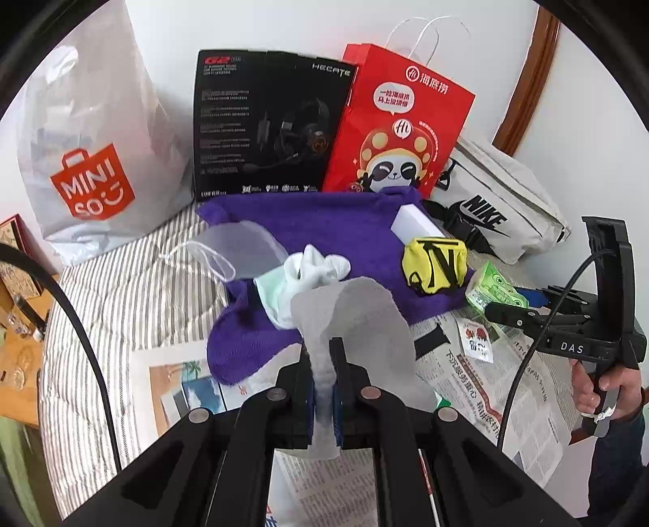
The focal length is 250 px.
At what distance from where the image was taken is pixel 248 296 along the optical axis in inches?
8.83

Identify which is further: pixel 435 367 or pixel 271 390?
pixel 435 367

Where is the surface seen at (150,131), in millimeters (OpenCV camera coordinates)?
(-184, -162, 185)

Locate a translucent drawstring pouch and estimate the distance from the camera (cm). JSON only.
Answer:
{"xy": [239, 251], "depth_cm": 25.4}

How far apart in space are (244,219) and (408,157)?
293 millimetres

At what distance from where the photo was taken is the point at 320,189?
1.326 feet

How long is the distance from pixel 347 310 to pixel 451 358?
220mm

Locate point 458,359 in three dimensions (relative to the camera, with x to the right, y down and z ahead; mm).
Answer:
(174, 98, 268)

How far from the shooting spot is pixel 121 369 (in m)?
0.18

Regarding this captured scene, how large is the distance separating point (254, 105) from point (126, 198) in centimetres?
19.7

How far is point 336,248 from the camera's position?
1.105 ft

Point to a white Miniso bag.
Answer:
[93, 162]

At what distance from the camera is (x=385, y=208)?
1.329 feet

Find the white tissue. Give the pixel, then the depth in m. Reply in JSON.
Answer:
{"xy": [357, 324], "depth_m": 0.128}

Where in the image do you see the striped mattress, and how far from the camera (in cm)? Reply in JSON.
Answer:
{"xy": [134, 292], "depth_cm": 23.0}

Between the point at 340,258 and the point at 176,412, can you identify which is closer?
the point at 176,412

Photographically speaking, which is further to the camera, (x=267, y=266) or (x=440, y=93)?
(x=440, y=93)

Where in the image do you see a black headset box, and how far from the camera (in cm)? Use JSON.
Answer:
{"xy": [267, 126], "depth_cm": 28.8}

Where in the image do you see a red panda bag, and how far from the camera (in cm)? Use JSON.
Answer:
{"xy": [401, 130], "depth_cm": 33.6}

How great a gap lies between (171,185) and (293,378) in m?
0.32

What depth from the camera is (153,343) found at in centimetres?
20.4

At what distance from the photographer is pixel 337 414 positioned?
0.251 ft

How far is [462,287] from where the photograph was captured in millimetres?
313
